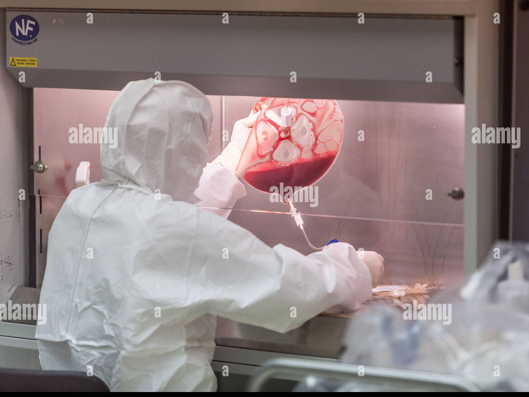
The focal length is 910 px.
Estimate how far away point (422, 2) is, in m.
2.01
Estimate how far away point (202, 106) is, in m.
2.11
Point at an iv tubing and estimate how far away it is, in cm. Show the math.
Pixel: (301, 223)
Edge pixels: (287, 199), (315, 250)
Apparent span = √((315 − 287)² + (250 − 199)²) = 58 px
Physical span ≈ 16.0 cm
Distance from the camera = focal length × physical span / apparent span = 910 × 16.0 / 58 = 251.0 cm
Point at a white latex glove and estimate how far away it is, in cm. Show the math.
Pixel: (236, 144)
Edge pixels: (224, 167), (252, 110)
Apparent span = √((252 − 224)² + (167 − 110)²) = 64 px
Physical span ≈ 17.8 cm
Distance from the camera = focal length × physical span / apparent span = 910 × 17.8 / 64 = 253.1 cm
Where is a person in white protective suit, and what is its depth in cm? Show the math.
Pixel: (172, 255)
Edge pixels: (43, 285), (375, 252)
Apparent span = √((375 − 43)² + (285 − 252)²) = 334 px
Physical span ≈ 73.3 cm
Distance from the camera = focal length × physical span / apparent span = 910 × 73.3 / 334 = 199.7 cm
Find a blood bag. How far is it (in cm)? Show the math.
Pixel: (291, 144)
Edge pixels: (245, 180), (338, 105)
Apparent span = √((338 − 245)² + (180 − 105)²) = 119 px
Physical span ≈ 32.5 cm
Distance from the camera = focal length × physical span / apparent span = 910 × 32.5 / 119 = 248.5 cm
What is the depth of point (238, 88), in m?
2.19
